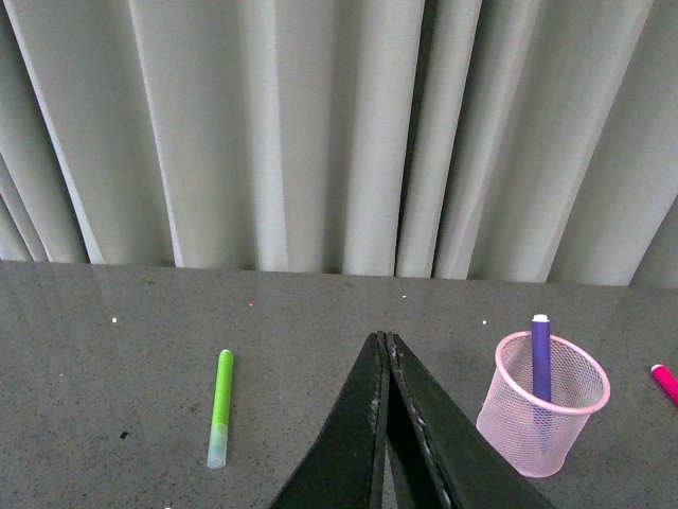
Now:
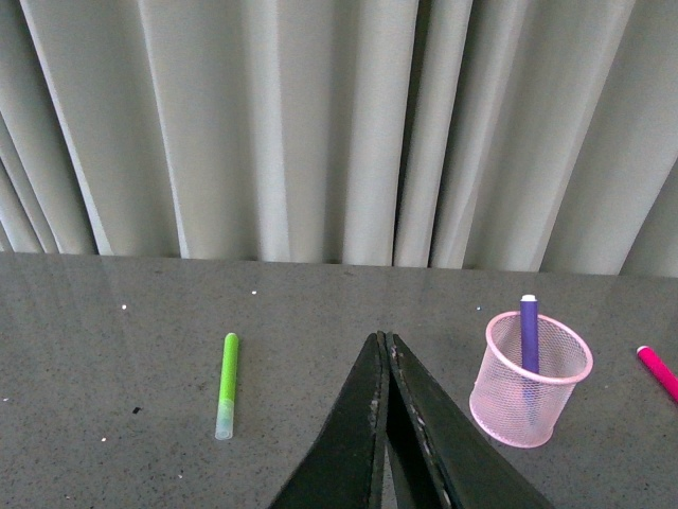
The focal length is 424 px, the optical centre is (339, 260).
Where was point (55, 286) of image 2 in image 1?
[43, 297]
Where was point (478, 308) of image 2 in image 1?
[484, 321]
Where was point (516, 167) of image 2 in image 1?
[524, 174]
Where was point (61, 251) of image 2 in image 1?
[51, 260]
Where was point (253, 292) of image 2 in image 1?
[250, 304]
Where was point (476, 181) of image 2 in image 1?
[482, 190]
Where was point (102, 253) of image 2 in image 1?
[93, 262]
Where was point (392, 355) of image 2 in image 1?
on the gripper
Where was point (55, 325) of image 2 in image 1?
[42, 339]
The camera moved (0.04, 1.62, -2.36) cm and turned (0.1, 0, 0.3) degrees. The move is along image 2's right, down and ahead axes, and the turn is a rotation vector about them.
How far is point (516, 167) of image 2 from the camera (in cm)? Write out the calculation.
In image 1: (524, 174)
Lens distortion: small
Corrected for the turn = (524, 174) rotated by (-0.1, 0, -0.3) degrees = (523, 174)
Shift in x = 523 - 516 = 7 px, too small to triangulate
Depth ≈ 61.7 cm
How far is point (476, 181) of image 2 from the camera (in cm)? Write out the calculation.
In image 1: (482, 190)
Lens distortion: small
Corrected for the turn = (482, 190) rotated by (-0.1, 0, -0.3) degrees = (482, 190)
Shift in y = 190 - 181 = 9 px, too small to triangulate
Depth ≈ 57.9 cm
